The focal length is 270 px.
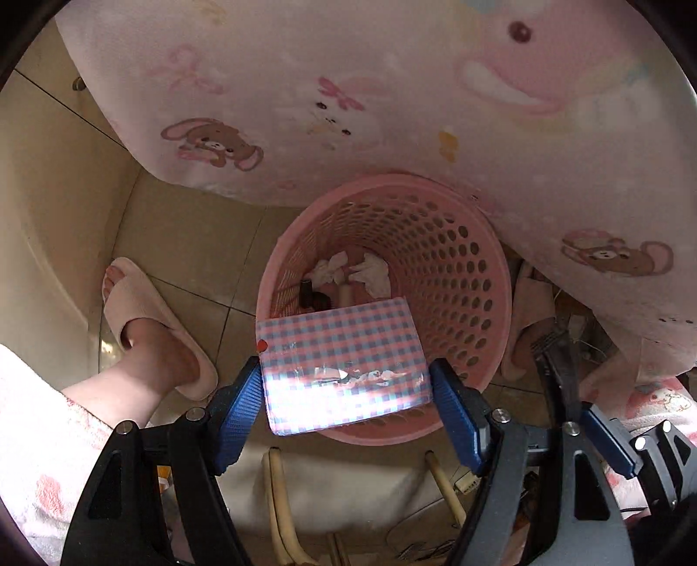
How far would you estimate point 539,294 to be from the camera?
0.446 metres

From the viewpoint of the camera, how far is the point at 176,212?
35.6 centimetres

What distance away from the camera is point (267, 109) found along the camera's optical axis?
0.122m

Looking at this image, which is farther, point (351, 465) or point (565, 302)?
point (565, 302)

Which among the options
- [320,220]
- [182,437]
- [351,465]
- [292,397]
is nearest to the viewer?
[182,437]

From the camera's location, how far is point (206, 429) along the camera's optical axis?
67mm

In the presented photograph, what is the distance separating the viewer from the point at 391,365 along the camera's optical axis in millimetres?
108

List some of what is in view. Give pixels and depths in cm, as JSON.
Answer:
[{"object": "pink perforated trash basket", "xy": [461, 261], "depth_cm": 28.2}, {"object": "pink-and-blue checked tissue pack", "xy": [342, 365], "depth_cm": 10.6}, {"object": "draped cover", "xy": [392, 87], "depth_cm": 7.8}, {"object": "pink slipper", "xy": [138, 299], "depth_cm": 31.2}]

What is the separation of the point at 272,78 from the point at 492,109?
9.3 centimetres

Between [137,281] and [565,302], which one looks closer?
[137,281]

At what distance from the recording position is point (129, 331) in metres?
0.286

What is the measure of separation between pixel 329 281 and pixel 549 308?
0.452m

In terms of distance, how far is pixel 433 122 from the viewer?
91 millimetres

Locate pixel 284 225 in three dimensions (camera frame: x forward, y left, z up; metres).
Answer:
(0.397, 0.097, 0.101)

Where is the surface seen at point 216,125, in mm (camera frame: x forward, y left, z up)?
(133, 84, 106)

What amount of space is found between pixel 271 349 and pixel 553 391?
0.121 m

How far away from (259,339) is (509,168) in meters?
0.131

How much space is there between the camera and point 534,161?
0.240 ft
